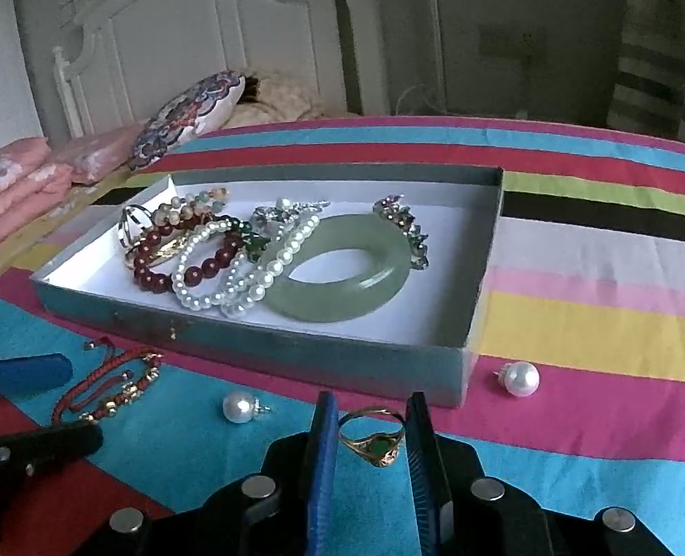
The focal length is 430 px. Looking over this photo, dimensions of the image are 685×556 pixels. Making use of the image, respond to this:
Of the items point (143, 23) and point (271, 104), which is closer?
point (271, 104)

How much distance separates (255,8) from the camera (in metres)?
1.116

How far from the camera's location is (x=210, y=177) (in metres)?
0.358

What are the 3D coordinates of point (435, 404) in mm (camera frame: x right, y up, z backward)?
(35, -48, -157)

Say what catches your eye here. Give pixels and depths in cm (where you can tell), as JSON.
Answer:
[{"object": "green jade bangle", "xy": [341, 278]}, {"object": "shallow grey box", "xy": [296, 344], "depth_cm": 16.2}, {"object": "patterned pillow", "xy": [191, 121], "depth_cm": 91.9}, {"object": "green stone", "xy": [374, 438], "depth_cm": 13.3}, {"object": "white headboard", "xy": [198, 17], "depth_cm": 119.5}]

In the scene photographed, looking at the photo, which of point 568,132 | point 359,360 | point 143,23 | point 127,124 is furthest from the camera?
point 127,124

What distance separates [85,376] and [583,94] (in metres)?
1.159

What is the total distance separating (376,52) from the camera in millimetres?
1070

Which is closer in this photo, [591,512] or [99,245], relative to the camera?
[591,512]

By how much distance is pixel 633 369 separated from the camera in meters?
0.151

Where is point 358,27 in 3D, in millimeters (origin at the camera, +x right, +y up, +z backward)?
(34, 694, -1044)

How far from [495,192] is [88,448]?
0.895ft

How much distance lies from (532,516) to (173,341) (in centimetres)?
18.2

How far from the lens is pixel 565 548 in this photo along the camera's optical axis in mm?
57

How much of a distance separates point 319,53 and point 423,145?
2.954 feet

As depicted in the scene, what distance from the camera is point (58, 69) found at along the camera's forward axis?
157.5 centimetres

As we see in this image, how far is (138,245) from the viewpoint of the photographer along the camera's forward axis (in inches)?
11.72

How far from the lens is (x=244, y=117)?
1.028 m
